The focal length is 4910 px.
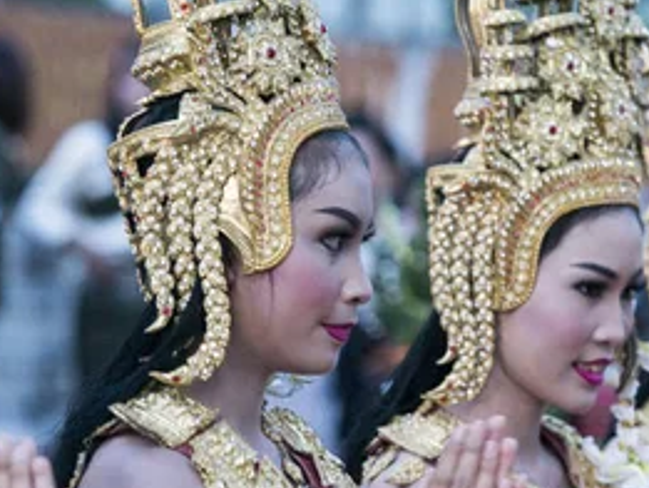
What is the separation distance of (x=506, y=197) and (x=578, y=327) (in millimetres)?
274

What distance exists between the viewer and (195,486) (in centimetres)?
715

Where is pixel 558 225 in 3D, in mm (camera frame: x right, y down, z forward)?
(417, -33, 8754)

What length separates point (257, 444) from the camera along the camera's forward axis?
299 inches

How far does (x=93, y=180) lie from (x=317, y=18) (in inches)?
396

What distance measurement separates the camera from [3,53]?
1637 cm

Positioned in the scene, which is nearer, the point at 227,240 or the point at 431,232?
the point at 227,240

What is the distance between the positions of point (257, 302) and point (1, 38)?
9.94 m

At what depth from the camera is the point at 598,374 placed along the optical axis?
8.83 metres

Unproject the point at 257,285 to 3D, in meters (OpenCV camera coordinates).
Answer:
(-0.10, 0.06, 7.44)

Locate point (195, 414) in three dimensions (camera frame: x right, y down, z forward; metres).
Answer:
(-0.19, 0.25, 7.31)

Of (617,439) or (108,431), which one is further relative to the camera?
(617,439)

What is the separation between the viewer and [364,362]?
41.1ft

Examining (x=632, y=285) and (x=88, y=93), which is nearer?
(x=632, y=285)

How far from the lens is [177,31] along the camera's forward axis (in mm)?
7567

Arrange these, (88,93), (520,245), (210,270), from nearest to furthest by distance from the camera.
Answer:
(210,270) → (520,245) → (88,93)

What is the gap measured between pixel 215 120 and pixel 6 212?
861 cm

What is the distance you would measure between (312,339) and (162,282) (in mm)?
267

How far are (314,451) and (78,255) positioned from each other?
10.1 metres

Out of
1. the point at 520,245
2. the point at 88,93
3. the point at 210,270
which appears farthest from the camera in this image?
the point at 88,93

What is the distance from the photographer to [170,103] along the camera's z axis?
7.55 metres

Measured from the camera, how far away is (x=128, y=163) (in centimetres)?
748

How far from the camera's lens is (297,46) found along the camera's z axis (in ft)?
25.4
